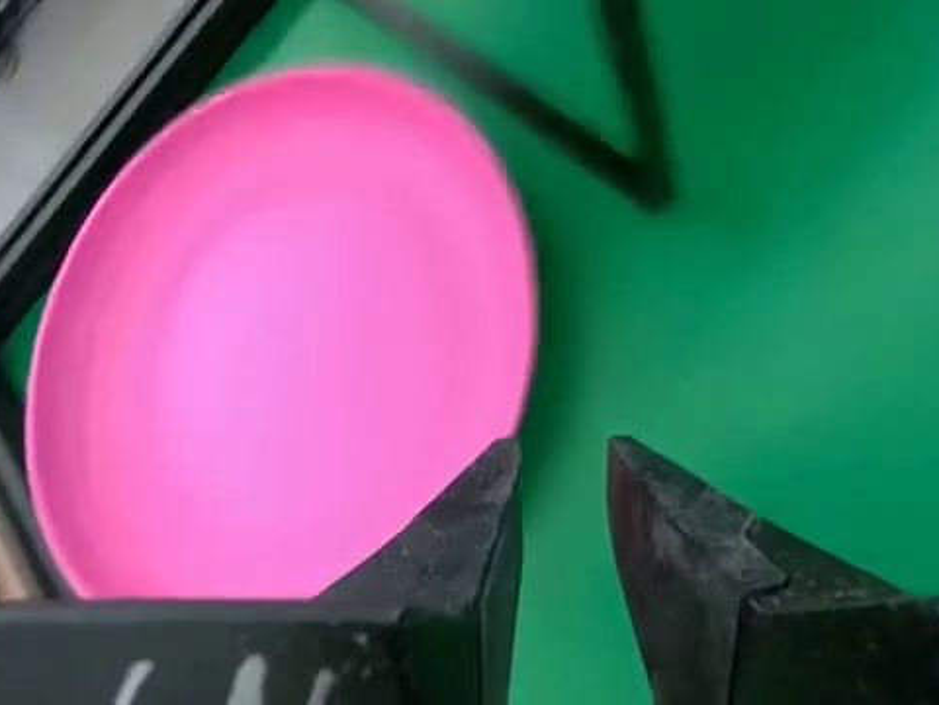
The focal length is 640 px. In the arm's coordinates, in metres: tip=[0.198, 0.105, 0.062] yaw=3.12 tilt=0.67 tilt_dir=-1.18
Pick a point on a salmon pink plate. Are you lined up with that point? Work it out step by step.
Salmon pink plate: at (282, 359)
Spot straight below the gripper: (633, 491)
Offset right in the picture ≈ -0.127 m
Offset up in the picture ≈ 0.050 m
Picture right, in the arm's axes = (cos(yaw), sin(yaw)) = (cos(3.12), sin(3.12)) = (-1.000, 0.022)
Picture up, in the arm's axes = (-sin(yaw), cos(yaw)) = (-0.022, -1.000)
Move = offset right · picture right + offset up · picture up = -0.127 · (-1.000, 0.022) + 0.050 · (-0.022, -1.000) = (0.126, -0.053) m
Goal = tip + move = (0.198, 0.105) + (0.126, -0.053) = (0.324, 0.052) m
Distance to move = √(0.126² + (-0.053)²) = 0.137 m
Lined up (within 0.02 m)? 0.137 ≥ 0.02, so no
